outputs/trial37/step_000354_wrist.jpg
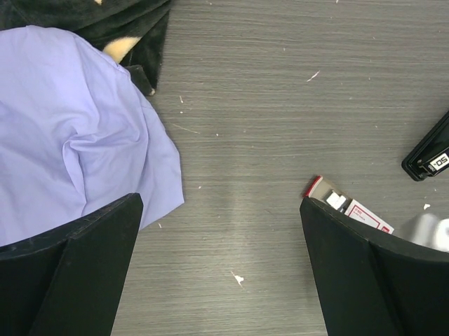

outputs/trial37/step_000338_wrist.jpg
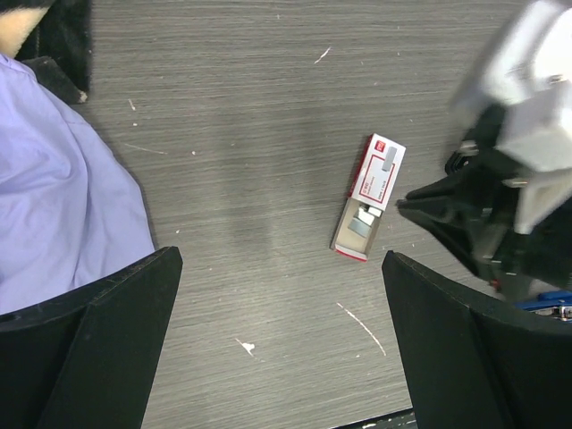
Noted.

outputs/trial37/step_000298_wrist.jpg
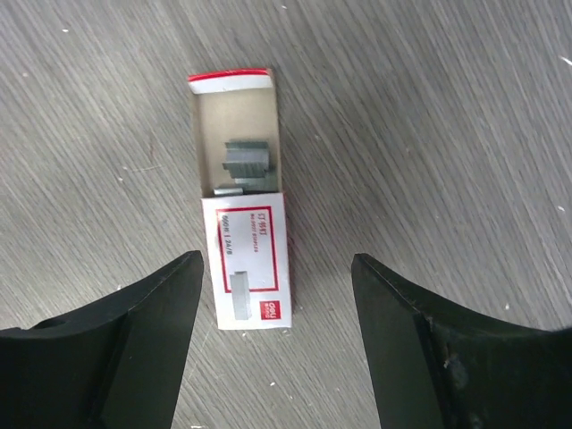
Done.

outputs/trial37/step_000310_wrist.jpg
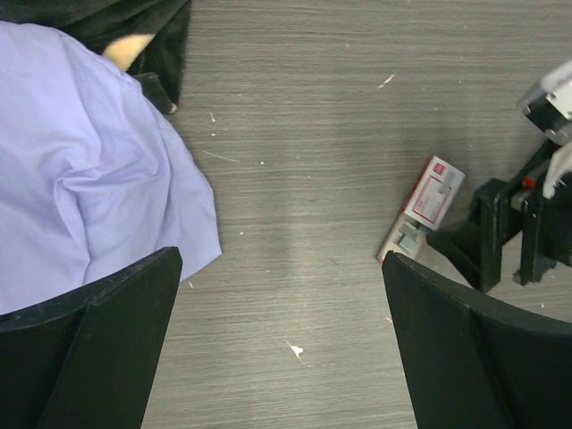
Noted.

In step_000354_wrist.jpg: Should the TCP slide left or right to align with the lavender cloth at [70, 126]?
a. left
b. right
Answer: a.
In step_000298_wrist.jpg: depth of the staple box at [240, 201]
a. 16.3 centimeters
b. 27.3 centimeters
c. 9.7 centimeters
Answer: a.
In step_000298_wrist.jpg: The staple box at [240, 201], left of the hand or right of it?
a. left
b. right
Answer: a.
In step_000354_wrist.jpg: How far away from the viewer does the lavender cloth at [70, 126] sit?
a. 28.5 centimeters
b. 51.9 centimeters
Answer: a.
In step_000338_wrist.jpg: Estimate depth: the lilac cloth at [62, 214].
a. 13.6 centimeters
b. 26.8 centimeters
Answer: b.
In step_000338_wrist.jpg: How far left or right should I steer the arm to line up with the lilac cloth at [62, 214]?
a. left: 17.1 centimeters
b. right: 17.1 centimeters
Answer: a.
